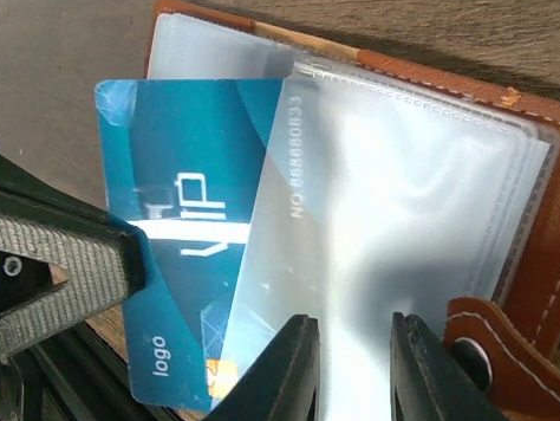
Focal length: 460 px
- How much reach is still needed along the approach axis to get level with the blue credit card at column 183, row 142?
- ~2.7 cm
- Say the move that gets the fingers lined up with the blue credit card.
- left: 4.0 cm and up: 3.4 cm
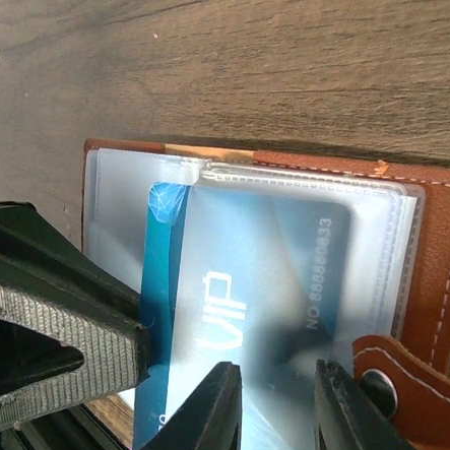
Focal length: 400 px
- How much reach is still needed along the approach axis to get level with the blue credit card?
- ~1.7 cm
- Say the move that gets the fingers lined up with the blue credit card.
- left: 0.8 cm and up: 2.4 cm
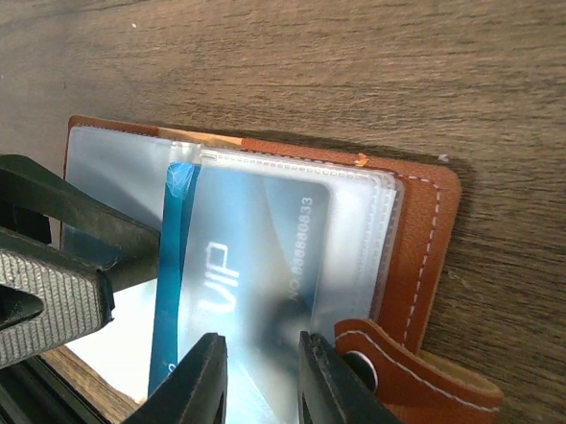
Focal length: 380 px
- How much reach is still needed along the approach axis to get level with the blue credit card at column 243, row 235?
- ~2.0 cm
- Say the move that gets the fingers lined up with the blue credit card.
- left: 0.6 cm and up: 2.4 cm
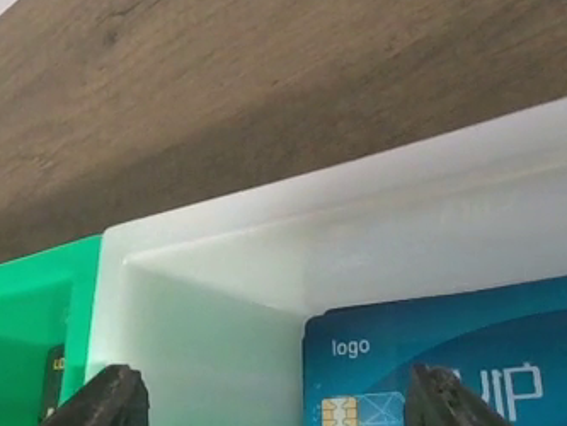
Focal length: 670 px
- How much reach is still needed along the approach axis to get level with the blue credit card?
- ~4.4 cm
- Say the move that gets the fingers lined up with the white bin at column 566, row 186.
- right: 4.7 cm and up: 2.3 cm
